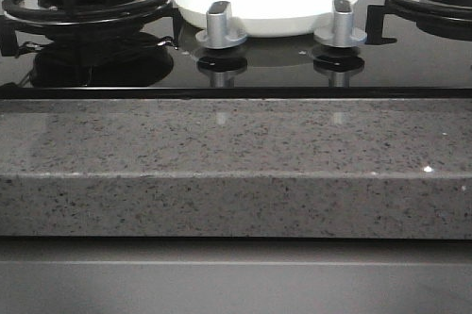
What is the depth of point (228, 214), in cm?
24.1
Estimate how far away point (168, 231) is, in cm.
24.5
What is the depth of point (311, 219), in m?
0.241
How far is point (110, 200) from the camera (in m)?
0.239
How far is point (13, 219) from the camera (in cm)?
24.4
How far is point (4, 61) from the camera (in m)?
0.859
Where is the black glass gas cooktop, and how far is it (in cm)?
(418, 64), 84.4 cm
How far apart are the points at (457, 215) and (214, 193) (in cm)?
12.5
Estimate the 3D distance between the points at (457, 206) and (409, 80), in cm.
64.3
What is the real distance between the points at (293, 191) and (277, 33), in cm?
19.0
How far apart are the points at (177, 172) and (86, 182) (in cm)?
4.6
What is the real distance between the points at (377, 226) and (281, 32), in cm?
20.0
